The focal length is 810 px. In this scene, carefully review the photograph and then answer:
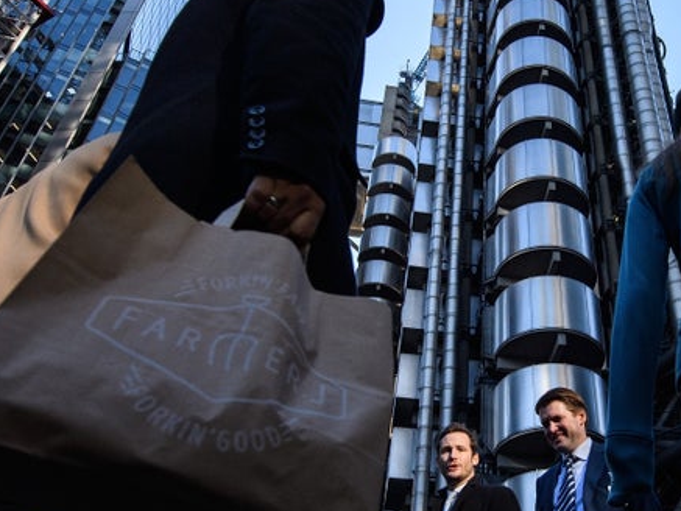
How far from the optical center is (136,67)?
46.4m

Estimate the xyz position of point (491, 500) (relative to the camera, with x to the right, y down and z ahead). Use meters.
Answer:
(0.69, 1.11, 3.53)

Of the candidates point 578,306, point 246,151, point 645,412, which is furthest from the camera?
point 578,306

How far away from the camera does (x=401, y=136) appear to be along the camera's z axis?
39943 millimetres

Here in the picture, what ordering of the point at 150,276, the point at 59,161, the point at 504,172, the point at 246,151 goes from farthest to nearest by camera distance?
1. the point at 504,172
2. the point at 59,161
3. the point at 246,151
4. the point at 150,276

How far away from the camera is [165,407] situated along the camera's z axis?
3.48 feet

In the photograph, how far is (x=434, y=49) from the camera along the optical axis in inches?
1486

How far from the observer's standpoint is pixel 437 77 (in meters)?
36.8

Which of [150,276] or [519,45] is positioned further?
[519,45]

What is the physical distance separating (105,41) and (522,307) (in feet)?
109

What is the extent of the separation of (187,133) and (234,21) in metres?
0.42

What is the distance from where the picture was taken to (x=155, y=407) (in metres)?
1.06

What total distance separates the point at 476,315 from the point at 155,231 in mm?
28042

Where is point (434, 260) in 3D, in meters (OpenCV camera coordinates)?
(3.46, 0.22, 28.90)

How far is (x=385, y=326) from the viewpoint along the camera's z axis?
1292mm

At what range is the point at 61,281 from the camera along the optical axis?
1.13 metres

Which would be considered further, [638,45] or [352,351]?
[638,45]

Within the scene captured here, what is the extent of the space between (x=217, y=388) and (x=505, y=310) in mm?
20942

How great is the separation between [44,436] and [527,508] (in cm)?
1763

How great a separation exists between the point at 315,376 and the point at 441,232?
1118 inches

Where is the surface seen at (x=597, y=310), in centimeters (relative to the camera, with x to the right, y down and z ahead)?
(714, 151, 2151)

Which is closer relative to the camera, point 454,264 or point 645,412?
point 645,412

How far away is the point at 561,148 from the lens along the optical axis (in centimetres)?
2449
